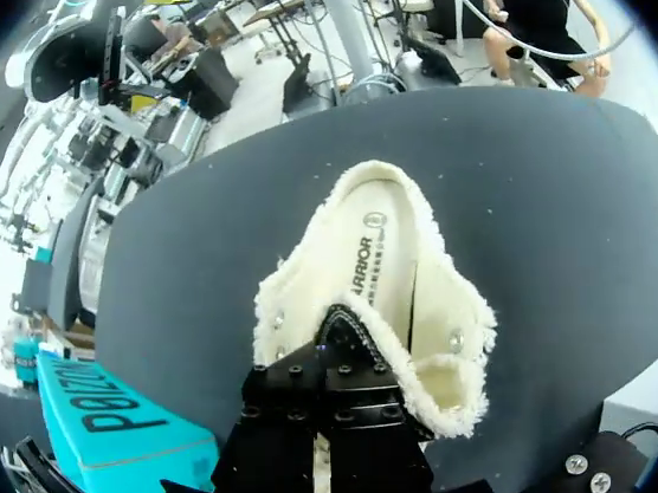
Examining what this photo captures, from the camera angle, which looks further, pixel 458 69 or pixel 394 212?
pixel 458 69

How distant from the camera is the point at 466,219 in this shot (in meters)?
0.183

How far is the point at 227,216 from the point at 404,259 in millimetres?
205

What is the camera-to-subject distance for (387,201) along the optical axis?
17.4cm

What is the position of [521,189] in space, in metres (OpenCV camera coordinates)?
(0.173, -0.052, 0.172)

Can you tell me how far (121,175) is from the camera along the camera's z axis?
2121mm

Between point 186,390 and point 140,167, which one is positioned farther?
point 140,167

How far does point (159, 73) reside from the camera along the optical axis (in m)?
1.284

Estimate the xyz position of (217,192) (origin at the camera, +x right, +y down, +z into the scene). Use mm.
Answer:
(-144, -71, 296)

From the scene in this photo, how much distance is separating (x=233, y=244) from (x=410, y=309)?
0.193m

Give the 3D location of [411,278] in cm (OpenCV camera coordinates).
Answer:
(5.1, 1.9, 14.8)

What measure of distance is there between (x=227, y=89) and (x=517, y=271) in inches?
94.02

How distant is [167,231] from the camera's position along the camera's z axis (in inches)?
12.30

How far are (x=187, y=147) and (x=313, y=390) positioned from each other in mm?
2006

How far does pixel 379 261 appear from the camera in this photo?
0.543 ft

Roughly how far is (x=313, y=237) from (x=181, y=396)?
25.1 cm

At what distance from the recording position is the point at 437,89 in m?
0.239

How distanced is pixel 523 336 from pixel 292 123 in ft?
1.094

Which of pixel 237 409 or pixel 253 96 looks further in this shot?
pixel 253 96

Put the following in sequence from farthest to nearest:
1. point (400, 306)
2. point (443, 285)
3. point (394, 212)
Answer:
point (394, 212)
point (400, 306)
point (443, 285)

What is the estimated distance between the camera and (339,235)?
0.568 ft

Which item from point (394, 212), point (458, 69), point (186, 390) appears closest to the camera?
point (394, 212)

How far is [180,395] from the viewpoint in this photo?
21.5 centimetres
